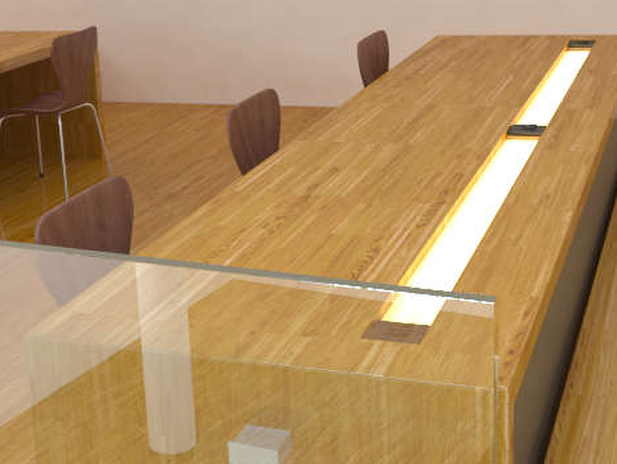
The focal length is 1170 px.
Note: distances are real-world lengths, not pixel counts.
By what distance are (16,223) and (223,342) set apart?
10.1 feet

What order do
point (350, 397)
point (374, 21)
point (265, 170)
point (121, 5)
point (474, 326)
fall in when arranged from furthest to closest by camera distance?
point (121, 5) → point (374, 21) → point (265, 170) → point (350, 397) → point (474, 326)

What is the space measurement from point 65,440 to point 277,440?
0.37 metres

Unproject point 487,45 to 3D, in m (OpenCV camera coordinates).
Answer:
(0.66, -0.69, 4.44)

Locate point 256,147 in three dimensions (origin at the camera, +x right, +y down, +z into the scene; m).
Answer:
(-0.14, -0.23, 3.22)

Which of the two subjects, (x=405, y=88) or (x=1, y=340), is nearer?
(x=1, y=340)

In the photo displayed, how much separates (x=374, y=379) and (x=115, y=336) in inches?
15.7

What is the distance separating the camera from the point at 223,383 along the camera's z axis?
1.68m

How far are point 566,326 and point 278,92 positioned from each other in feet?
13.9

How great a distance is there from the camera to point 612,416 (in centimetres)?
225

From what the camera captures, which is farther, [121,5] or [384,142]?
[121,5]

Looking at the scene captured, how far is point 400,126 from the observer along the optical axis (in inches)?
126

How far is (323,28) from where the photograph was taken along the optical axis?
635 cm

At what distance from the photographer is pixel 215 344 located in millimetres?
1667

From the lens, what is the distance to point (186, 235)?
2.34 m

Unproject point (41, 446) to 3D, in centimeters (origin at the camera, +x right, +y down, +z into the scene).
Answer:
(-42, 34, 185)

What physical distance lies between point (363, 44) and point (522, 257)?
2.08 metres

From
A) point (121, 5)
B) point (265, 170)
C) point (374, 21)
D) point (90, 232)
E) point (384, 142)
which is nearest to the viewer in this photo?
point (90, 232)

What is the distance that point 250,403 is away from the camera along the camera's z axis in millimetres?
1673

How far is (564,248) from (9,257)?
105cm

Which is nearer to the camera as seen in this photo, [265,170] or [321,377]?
[321,377]

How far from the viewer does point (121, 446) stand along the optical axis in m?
1.79

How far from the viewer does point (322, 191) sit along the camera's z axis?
2611 millimetres
